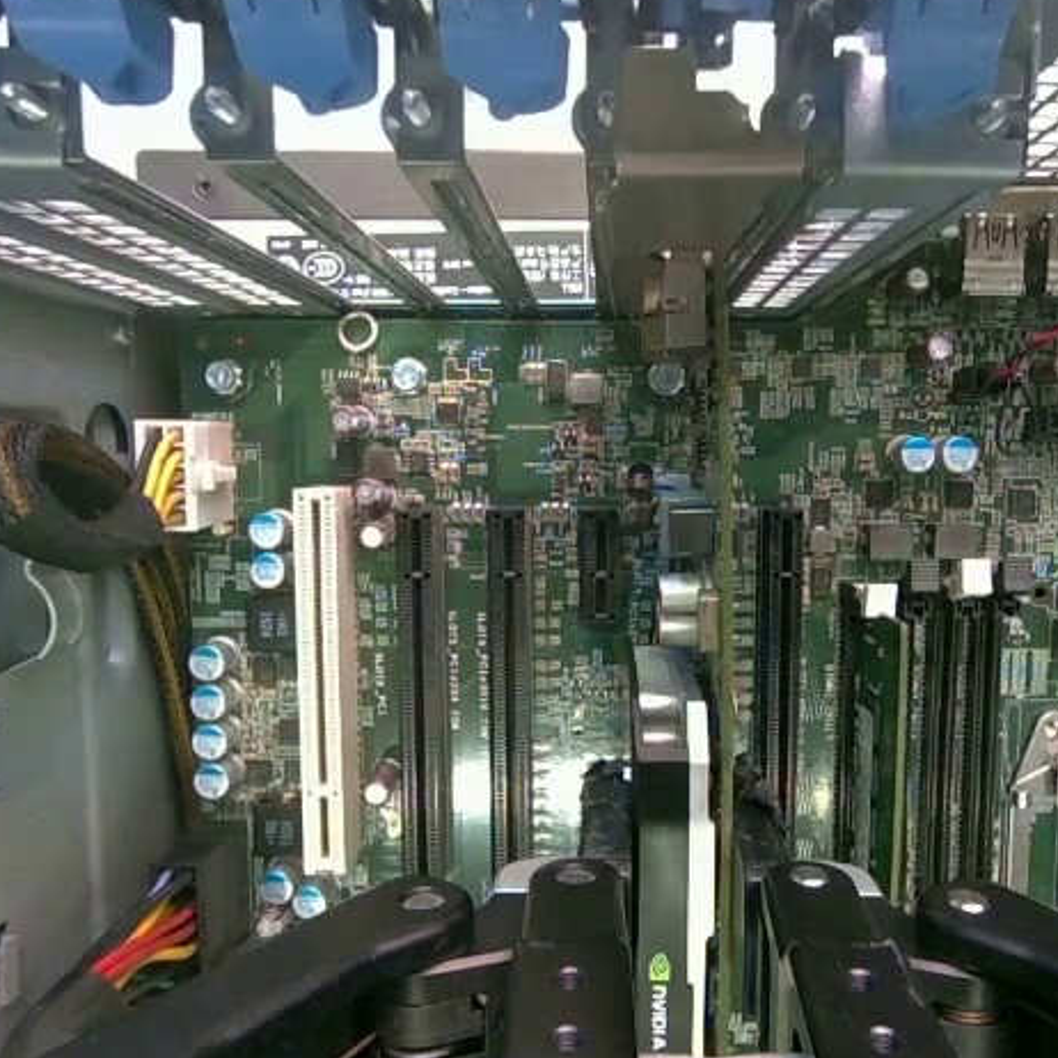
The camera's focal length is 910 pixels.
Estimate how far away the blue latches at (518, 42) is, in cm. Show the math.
Physical span ≈ 1.2 cm
Edge pixels: (440, 42), (566, 42)
Span in the image = 566 − 440 = 126 px
Depth = focal length × physical span ÷ span in the image = 910 × 1.2 ÷ 126 = 8.7 cm
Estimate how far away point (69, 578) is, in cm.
16.7
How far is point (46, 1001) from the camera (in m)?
0.159
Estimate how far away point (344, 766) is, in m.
0.201
